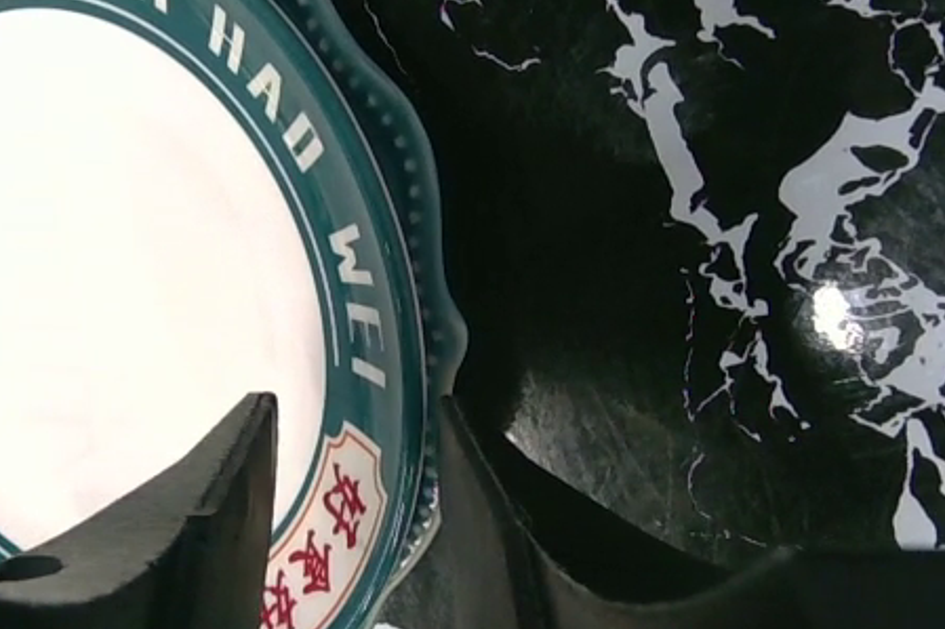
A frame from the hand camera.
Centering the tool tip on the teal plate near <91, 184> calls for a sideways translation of 2.5 inches to the left.
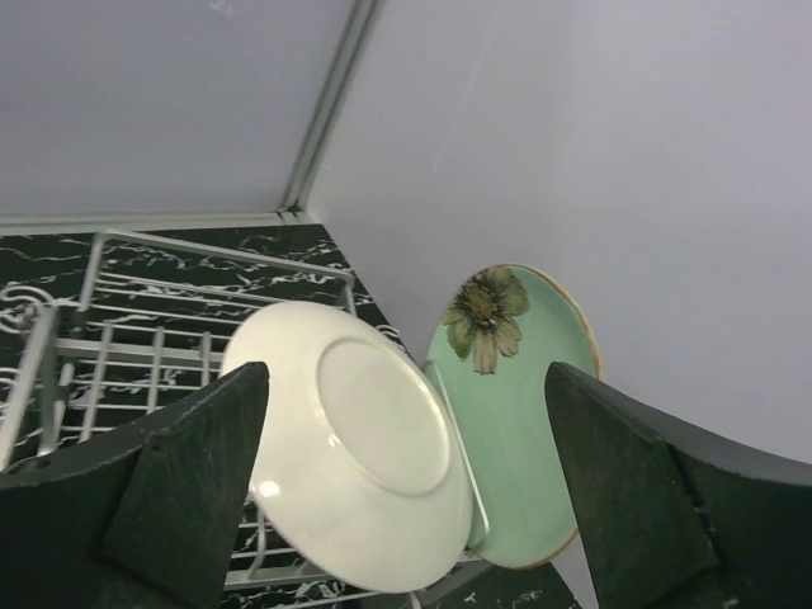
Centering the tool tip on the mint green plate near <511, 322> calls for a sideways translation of 2.9 inches to the right.
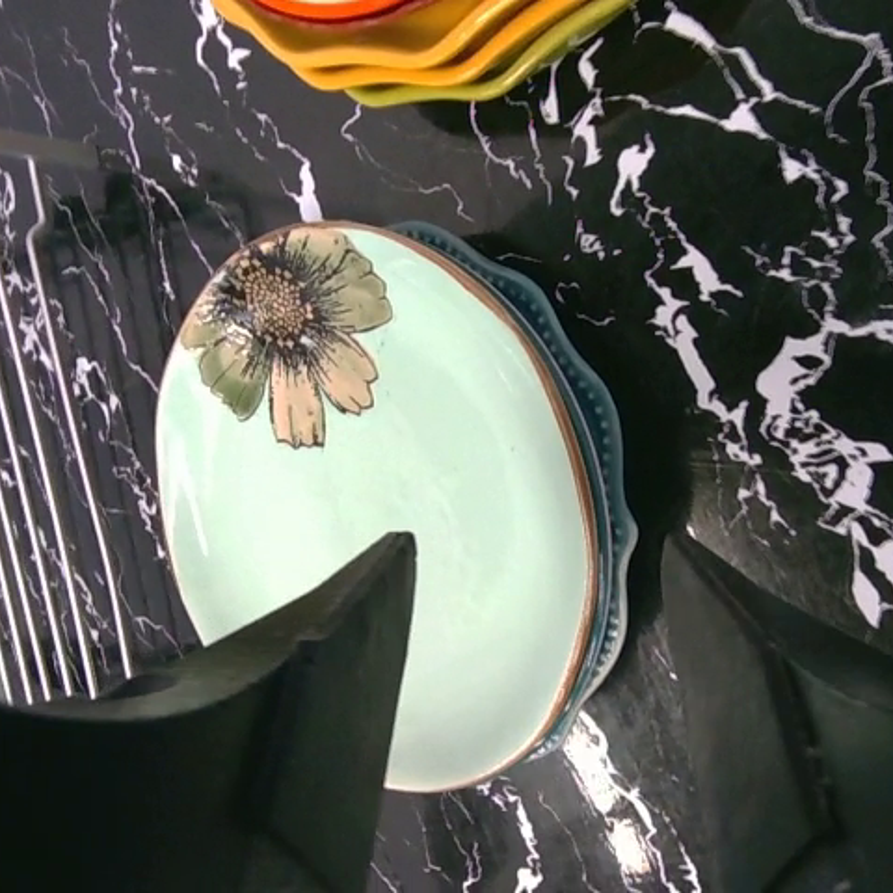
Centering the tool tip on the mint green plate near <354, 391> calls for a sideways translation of 2.6 inches to the left.
